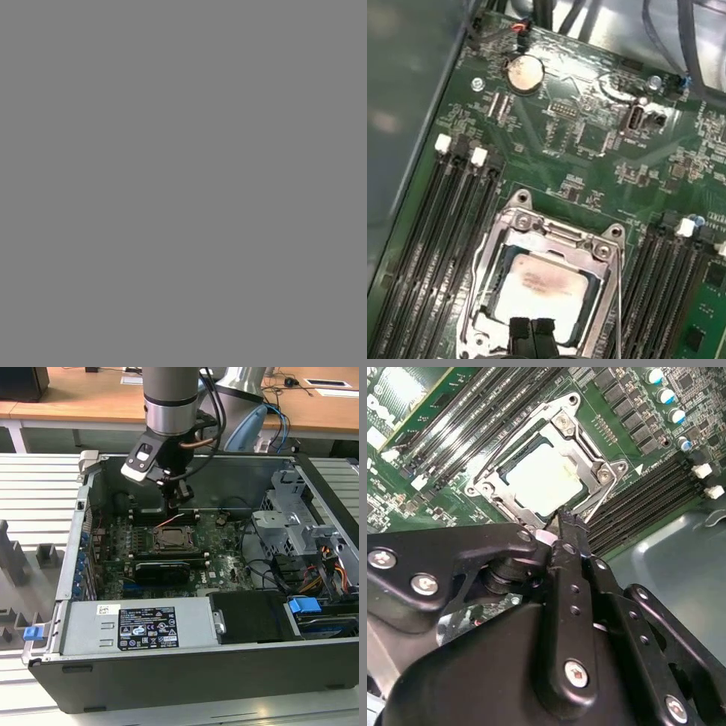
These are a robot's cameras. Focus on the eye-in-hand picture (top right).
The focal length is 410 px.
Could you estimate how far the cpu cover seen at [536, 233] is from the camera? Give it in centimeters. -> Roughly 22.3 centimeters
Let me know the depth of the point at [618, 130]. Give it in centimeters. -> Roughly 23.7 centimeters
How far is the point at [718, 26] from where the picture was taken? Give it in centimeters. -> Roughly 25.7 centimeters
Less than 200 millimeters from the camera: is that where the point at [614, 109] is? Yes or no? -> No
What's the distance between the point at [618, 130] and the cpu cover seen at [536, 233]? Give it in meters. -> Roughly 0.075 meters
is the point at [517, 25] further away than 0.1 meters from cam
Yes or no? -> Yes
